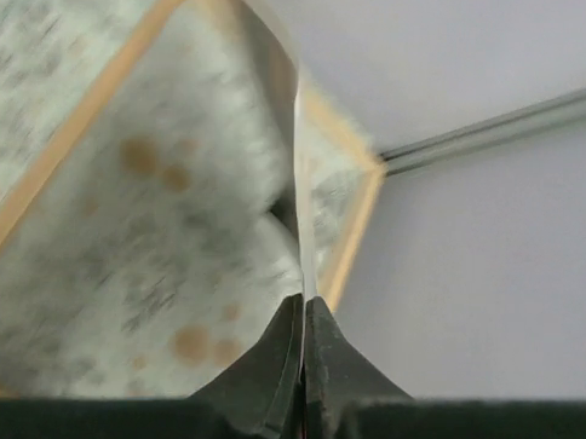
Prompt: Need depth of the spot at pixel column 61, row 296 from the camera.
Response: I'd estimate 0.427m.

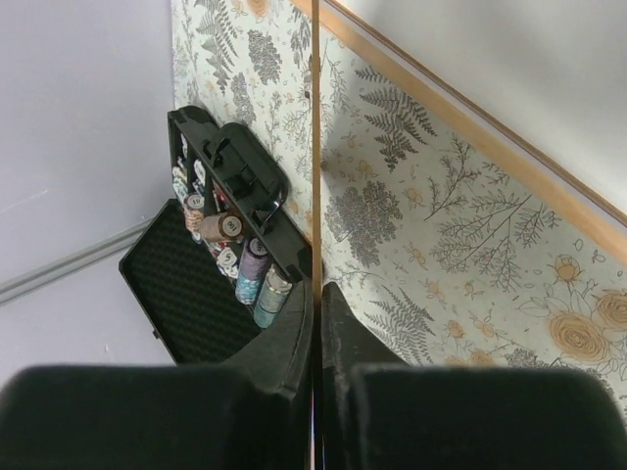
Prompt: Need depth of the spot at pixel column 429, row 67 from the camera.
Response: I'd estimate 0.294m.

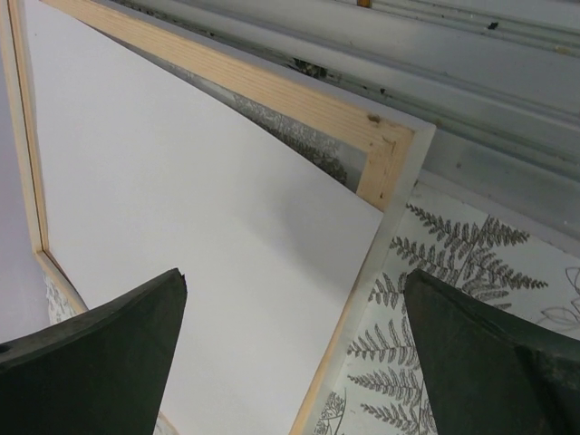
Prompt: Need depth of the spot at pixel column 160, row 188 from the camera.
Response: I'd estimate 0.301m.

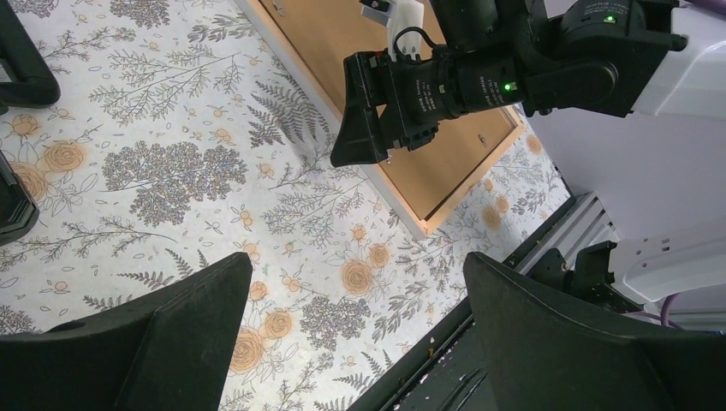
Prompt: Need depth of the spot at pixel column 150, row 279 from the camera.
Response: I'd estimate 0.332m.

